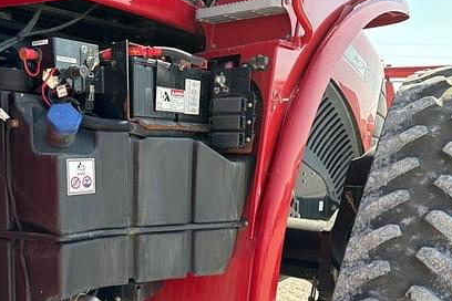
Measured point to point, the black battery near (153, 92) and the red fender near (287, 182) are 46 centimetres apart.
In real life, the black battery near (153, 92) is about 30 centimetres long.
The camera is separated from the black battery near (153, 92) by 221 centimetres.
